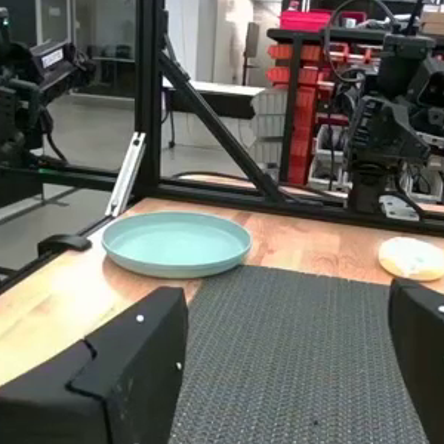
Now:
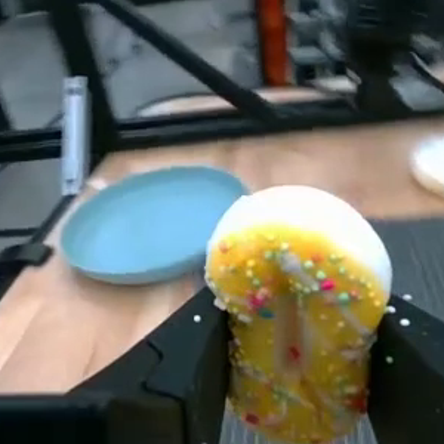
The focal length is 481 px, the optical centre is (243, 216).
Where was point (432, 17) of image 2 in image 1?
[404, 145]
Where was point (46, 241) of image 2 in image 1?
[88, 237]
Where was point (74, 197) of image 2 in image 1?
[113, 218]
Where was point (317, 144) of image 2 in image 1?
[311, 226]
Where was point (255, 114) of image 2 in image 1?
[269, 195]
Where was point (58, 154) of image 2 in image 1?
[106, 189]
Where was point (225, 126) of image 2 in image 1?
[244, 198]
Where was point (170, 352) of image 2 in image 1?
on the gripper
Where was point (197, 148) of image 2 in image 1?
[217, 209]
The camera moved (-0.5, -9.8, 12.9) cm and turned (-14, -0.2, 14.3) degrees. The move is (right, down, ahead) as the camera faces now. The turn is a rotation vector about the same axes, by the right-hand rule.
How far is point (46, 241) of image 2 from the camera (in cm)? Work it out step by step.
In image 1: (88, 237)
Lens distortion: small
Corrected for the turn = (88, 237) rotated by (14, 0.2, -14.3) degrees = (84, 158)
Disparity in y = 158 - 241 = -83 px
Pixels from centre = 158 - 216 = -58 px
Depth = (focal length * move down - pixels from centre * move ahead) / disparity = (481 * (-9.8) - (-58) * 12.9) / (-83) = (-4713.8 - (-748.2)) / (-83) = -3965.6 / (-83) = 47.8 cm
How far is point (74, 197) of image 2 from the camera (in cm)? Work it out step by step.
In image 1: (113, 218)
Lens distortion: small
Corrected for the turn = (113, 218) rotated by (14, 0.2, -14.3) degrees = (102, 133)
Disparity in y = 133 - 197 = -64 px
Pixels from centre = 133 - 216 = -83 px
Depth = (focal length * move down - pixels from centre * move ahead) / disparity = (481 * (-9.8) - (-83) * 12.9) / (-64) = (-4713.8 - (-1070.7)) / (-64) = -3643.1 / (-64) = 56.9 cm
